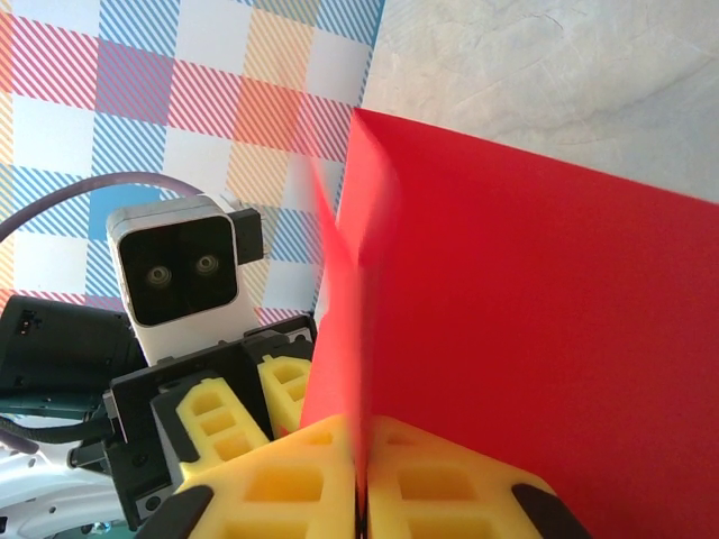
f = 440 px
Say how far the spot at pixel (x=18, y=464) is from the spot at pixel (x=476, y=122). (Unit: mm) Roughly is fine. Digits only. 428
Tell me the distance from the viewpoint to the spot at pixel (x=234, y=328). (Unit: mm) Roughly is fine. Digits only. 194
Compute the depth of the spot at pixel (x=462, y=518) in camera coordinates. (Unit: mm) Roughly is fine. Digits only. 56
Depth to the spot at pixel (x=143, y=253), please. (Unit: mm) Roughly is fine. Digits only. 156
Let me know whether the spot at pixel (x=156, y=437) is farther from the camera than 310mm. No
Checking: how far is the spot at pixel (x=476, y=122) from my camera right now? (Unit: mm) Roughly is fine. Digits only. 368
